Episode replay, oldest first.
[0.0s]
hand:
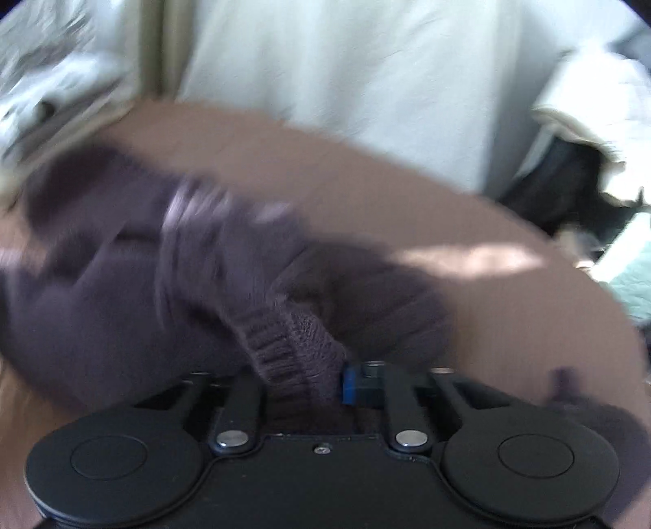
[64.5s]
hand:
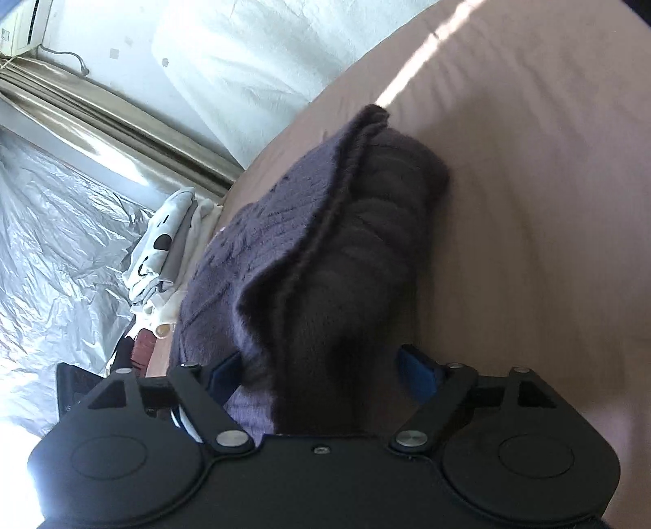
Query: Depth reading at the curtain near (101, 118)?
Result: Its depth is about 1.013 m.
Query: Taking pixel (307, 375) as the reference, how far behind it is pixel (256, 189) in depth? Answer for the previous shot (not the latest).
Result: My estimate is 0.288 m.
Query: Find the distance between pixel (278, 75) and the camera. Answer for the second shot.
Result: I'd estimate 0.695 m.
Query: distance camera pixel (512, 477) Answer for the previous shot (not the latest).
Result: It's 0.039 m away.
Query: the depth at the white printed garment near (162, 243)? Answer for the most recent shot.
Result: Its depth is about 0.590 m.
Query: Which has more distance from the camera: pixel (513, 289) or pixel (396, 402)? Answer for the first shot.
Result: That's pixel (513, 289).
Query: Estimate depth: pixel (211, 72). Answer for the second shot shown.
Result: Roughly 0.729 m.
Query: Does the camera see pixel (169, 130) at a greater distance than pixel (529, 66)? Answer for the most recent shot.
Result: Yes.
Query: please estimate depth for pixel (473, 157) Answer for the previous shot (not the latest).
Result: About 0.561 m.
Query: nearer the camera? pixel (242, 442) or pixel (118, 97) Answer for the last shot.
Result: That would be pixel (242, 442).
